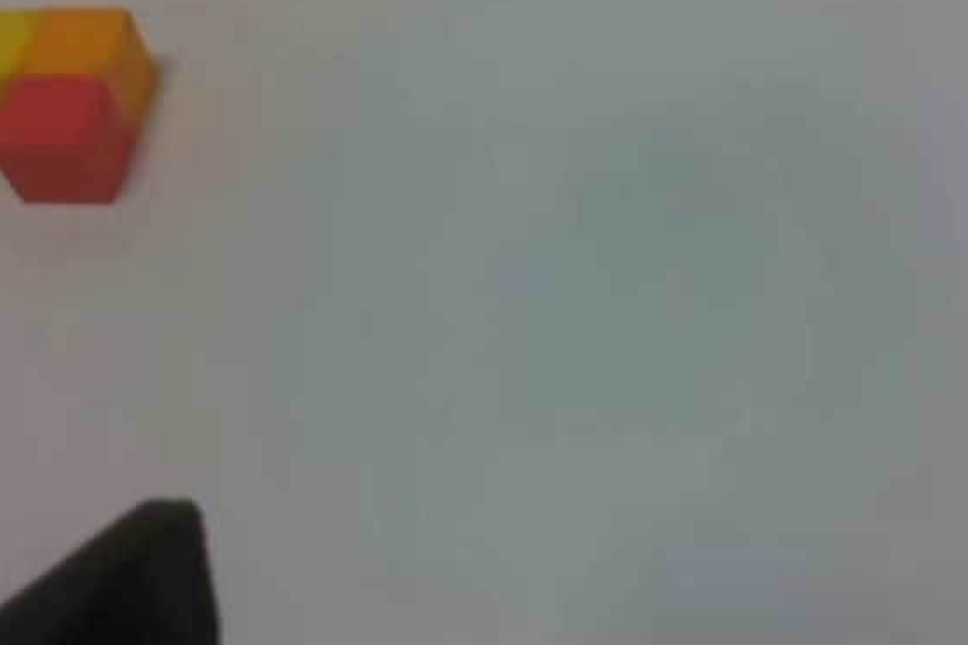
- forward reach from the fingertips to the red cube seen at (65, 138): 33.4 cm
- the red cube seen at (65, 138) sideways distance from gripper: Left by 19.5 cm
